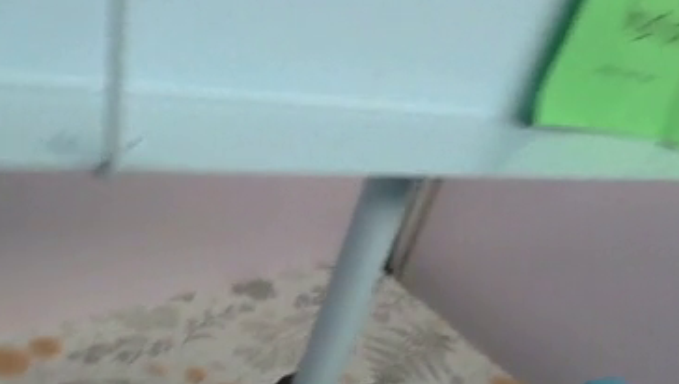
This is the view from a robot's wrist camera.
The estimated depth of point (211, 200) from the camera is eighty-three centimetres.
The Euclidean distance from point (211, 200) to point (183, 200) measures four centimetres.
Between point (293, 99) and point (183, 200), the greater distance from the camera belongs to point (183, 200).
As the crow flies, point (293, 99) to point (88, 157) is seven centimetres.
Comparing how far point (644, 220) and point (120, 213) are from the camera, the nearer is point (120, 213).
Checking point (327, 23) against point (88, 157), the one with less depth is point (88, 157).
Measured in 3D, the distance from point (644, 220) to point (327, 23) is seventy-three centimetres.
